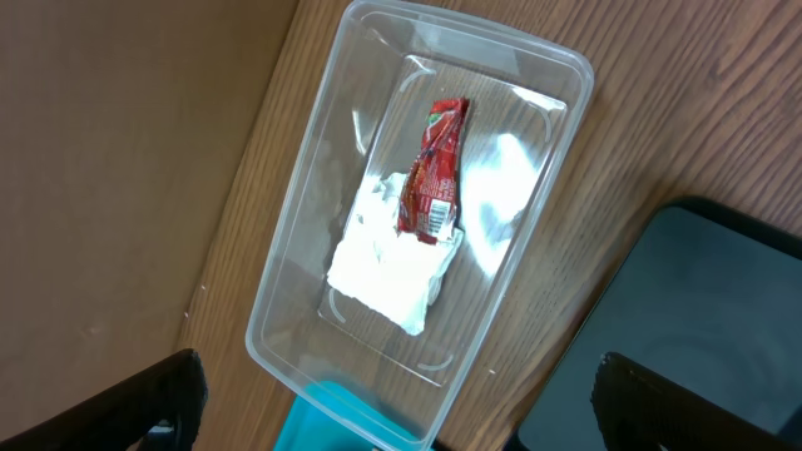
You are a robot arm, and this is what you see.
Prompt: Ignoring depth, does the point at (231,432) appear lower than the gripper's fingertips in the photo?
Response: Yes.

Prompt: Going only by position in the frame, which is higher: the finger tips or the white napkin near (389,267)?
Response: The white napkin near (389,267) is higher in the frame.

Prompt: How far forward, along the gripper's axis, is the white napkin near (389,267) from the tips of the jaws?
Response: The along-axis distance from the fingertips to the white napkin near (389,267) works out to 10.9 in.

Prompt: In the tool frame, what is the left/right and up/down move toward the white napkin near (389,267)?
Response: In the gripper's own frame, pointing the fingers straight at the white napkin near (389,267) calls for a shift of 0.4 in to the left and 5.3 in down.

